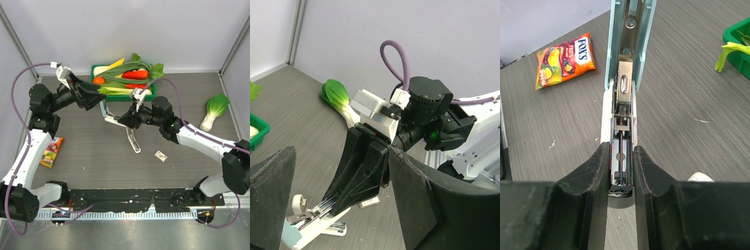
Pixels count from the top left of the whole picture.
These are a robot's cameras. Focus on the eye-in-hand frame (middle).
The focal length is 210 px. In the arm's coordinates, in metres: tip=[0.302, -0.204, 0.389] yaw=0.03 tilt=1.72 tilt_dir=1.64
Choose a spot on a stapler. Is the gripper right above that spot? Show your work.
Stapler: pixel (312, 226)
Going straight down, the gripper lands at: (303, 234)
Offset right in the image ≈ 0.010 m
Offset up in the image ≈ 0.012 m
Image right, in the arm's axes = (cos(yaw), sin(yaw)) = (cos(0.03), sin(0.03)) = (1.000, 0.030)
Image up, in the arm's axes = (-sin(yaw), cos(yaw)) = (-0.030, 1.000)
Move = offset right × image right + offset up × image up = 0.010 × (1.000, 0.030) + 0.012 × (-0.030, 1.000) = (0.010, 0.012) m
New position = tip + move = (0.302, -0.204) + (0.010, 0.012) = (0.312, -0.192) m
Length of the move = √(0.010² + 0.012²) = 0.016 m
Lined up (within 0.02 m)? 0.016 < 0.02, so yes
